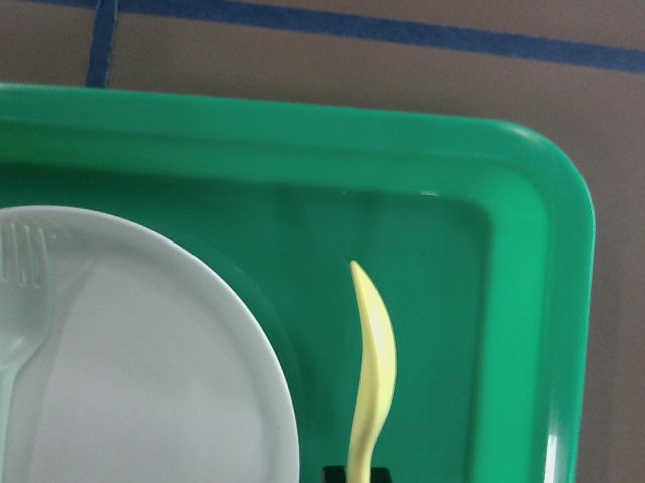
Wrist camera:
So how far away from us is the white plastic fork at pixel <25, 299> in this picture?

It's 18.3 cm away.

